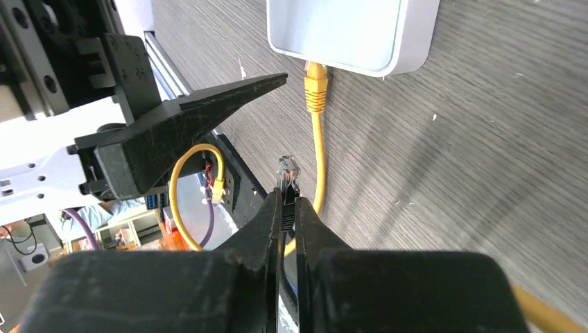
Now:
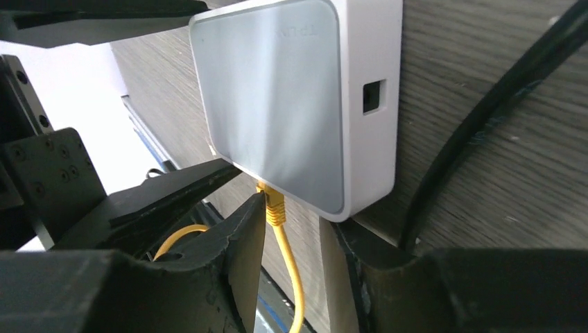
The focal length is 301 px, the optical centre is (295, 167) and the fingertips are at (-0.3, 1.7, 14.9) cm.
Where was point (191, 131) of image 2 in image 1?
[222, 55]
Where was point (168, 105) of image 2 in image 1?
[203, 30]
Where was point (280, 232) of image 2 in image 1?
[317, 120]
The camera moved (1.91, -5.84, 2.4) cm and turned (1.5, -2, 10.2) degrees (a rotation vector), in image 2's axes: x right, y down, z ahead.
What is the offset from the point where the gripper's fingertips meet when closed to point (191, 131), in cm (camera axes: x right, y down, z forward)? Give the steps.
Same point in image 1: (222, 55)
Lens distortion: small
With the camera's turn undone = (222, 55) rotated by (-1.5, 2, -10.2) degrees = (216, 78)
Parallax in y = 78 - 131 = -53 px
Pixels from centre = 78 - 167 = -89 px
Depth = (focal length × move down - pixels from centre × move ahead) / parallax = (301 × (-5.84) - (-89) × 2.4) / (-53) = (-1757.84 - (-213.6)) / (-53) = -1544.24 / (-53) = 29.1 cm
Right of the camera = (x - centre x) × depth / focal length = (191 - 295) × 29.1 / 301 = -10.1 cm
Down from the camera = (y - centre y) × depth / focal length = (131 - 167) × 29.1 / 301 = -3.5 cm
From the fingertips = (right, down, depth) - fingertips = (-10.1, -3.5, 29.1) - (-0.3, 1.7, 14.9) = (-9.8, -5.2, 14.2) cm
Is that point where the fingertips would close? no
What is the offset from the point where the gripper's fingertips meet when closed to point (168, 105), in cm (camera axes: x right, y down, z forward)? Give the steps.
Same point in image 1: (203, 30)
Lens distortion: small
With the camera's turn undone = (203, 30) rotated by (-1.5, 2, -10.2) degrees = (194, 58)
Parallax in y = 58 - 105 = -47 px
Pixels from centre = 58 - 167 = -109 px
Depth = (focal length × move down - pixels from centre × move ahead) / parallax = (301 × (-5.84) - (-109) × 2.4) / (-47) = (-1757.84 - (-261.6)) / (-47) = -1496.24 / (-47) = 31.8 cm
Right of the camera ≈ -13.6 cm
Down from the camera ≈ -6.7 cm
From the fingertips = (right, down, depth) - fingertips = (-13.6, -6.7, 31.8) - (-0.3, 1.7, 14.9) = (-13.3, -8.4, 16.9) cm
Is that point where the fingertips would close? no
